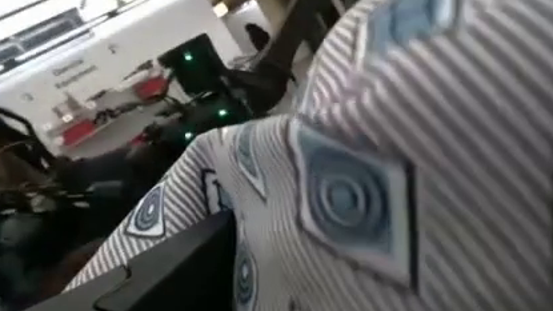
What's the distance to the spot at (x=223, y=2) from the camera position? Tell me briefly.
Close to 458.8 cm.
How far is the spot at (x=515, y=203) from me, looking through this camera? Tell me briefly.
The spot at (x=515, y=203) sits about 5.1 cm away.
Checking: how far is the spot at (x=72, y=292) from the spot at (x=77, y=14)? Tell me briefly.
About 479.9 cm apart.
